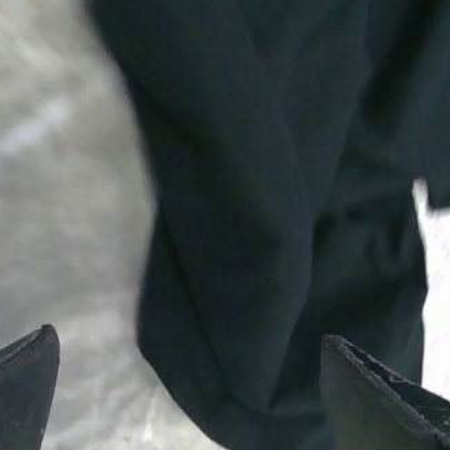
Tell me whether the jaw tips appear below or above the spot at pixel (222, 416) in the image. above
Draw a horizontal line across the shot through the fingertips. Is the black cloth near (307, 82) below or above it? above
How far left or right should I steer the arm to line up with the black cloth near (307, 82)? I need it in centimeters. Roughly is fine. right by 4
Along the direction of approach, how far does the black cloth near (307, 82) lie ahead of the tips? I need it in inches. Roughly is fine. 4
